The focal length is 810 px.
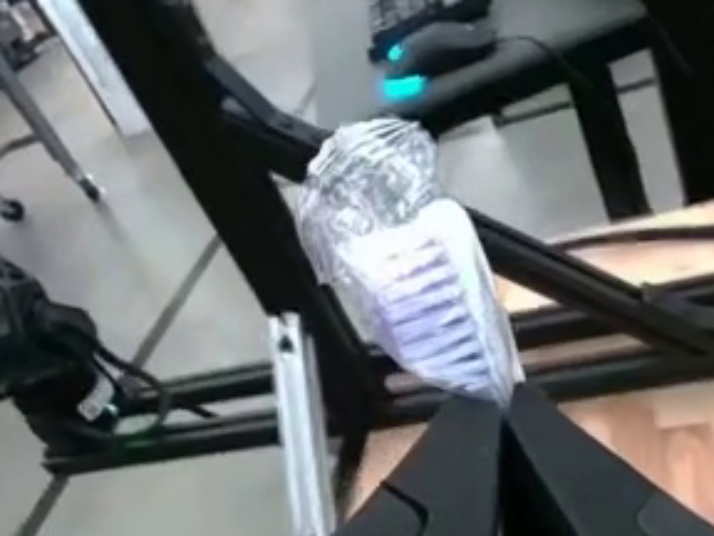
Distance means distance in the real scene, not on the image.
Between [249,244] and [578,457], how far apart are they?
0.39 meters

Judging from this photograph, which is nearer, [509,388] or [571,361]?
[509,388]

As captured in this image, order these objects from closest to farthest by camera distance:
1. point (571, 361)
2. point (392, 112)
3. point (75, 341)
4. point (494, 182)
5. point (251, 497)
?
1. point (571, 361)
2. point (75, 341)
3. point (392, 112)
4. point (251, 497)
5. point (494, 182)

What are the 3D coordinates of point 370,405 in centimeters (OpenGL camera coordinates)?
(1.0, -9.1, -52.9)

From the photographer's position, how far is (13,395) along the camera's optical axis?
0.60 meters

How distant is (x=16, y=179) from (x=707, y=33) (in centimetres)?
439.1

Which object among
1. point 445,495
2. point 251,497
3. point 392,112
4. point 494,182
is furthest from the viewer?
point 494,182

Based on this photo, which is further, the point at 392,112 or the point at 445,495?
the point at 392,112

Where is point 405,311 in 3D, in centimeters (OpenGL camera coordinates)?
(0.7, -0.6, -10.8)

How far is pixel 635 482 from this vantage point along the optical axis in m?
0.07

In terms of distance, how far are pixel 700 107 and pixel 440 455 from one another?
33.46 inches

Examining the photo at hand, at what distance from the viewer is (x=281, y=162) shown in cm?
42.8

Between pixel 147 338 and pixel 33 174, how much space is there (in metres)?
2.35

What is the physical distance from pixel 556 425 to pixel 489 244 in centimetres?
34.3

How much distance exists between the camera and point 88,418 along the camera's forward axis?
0.62m

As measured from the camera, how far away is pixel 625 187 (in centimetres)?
138.0

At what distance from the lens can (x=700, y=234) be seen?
54.4 cm

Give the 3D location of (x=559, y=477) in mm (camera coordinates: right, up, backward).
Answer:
(19, -20, -75)

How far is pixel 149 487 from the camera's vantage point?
1.97 meters

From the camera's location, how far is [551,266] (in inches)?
16.96

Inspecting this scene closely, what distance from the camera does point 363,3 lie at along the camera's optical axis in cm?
113.8

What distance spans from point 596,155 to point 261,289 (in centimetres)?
107.1

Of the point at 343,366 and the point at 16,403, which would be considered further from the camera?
the point at 16,403
